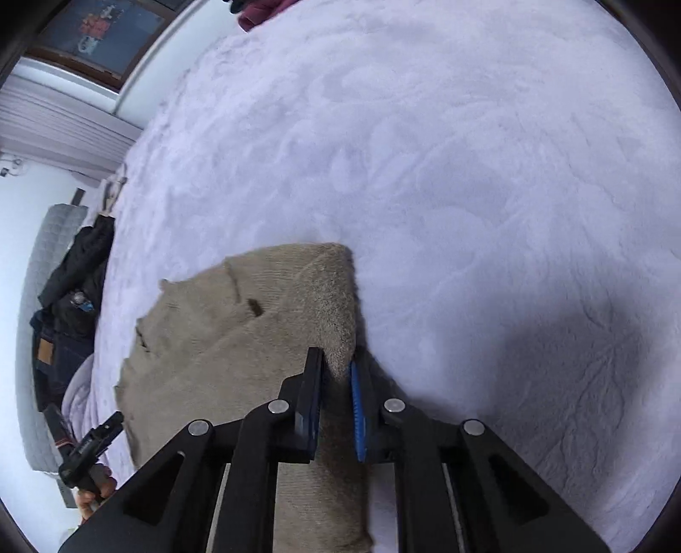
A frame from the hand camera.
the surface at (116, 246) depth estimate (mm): 504
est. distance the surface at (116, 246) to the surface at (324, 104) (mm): 670
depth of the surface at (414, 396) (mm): 92
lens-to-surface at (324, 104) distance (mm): 144
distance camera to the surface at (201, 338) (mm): 170
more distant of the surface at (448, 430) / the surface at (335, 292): surface at (335, 292)
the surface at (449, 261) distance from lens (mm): 92
